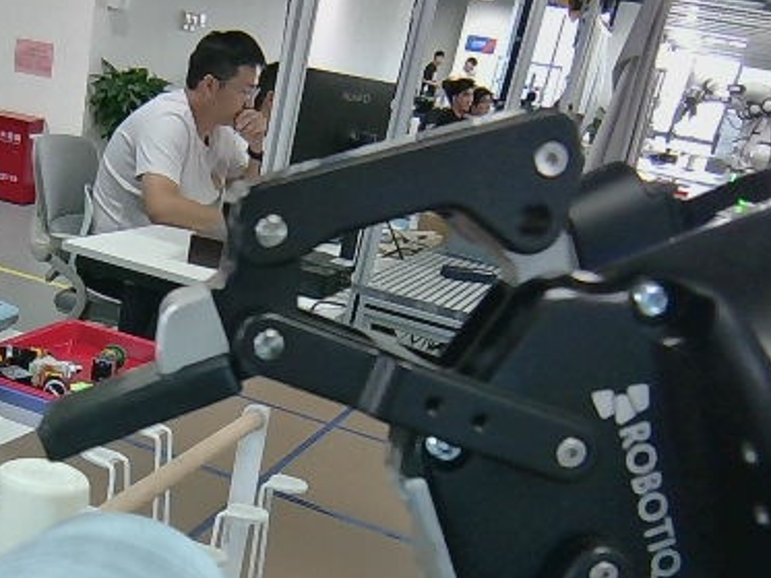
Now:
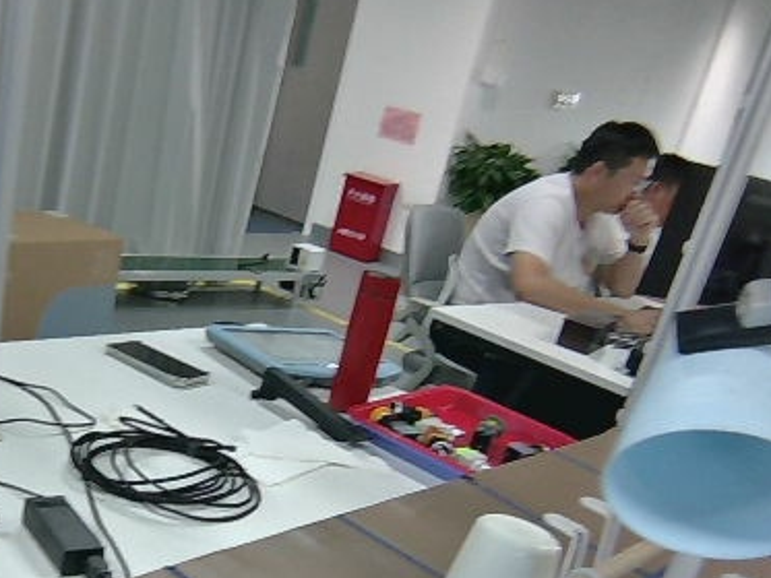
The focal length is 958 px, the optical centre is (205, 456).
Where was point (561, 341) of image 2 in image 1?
[192, 258]
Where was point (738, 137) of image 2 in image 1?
[294, 30]
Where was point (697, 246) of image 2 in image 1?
[273, 143]
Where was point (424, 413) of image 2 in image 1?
[38, 353]
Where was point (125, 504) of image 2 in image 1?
out of view
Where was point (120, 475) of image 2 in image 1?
out of view
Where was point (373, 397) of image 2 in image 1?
out of view
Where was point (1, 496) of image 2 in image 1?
out of view
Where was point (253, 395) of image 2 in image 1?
out of view
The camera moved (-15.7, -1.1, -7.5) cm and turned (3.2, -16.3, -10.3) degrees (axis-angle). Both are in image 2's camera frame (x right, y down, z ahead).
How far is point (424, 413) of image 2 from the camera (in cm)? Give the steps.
In image 1: (38, 353)
Lens distortion: small
With the camera's turn undone = (38, 353) rotated by (-3.2, 16.3, 10.3) degrees = (328, 404)
Shift in x = 328 − 424 = -96 px
Pixels from centre = 328 − 205 = 123 px
Depth = (focal length × move right − pixels from centre × move ahead) ÷ shift = (958 × (-15.7) − 123 × (-7.5)) ÷ (-96) = (-15040.6 − (-922.5)) ÷ (-96) = -14118.1 ÷ (-96) = 147.1 cm
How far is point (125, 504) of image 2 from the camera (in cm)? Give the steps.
In image 1: out of view, so can't triangulate
Estimated depth ≈ 107.2 cm
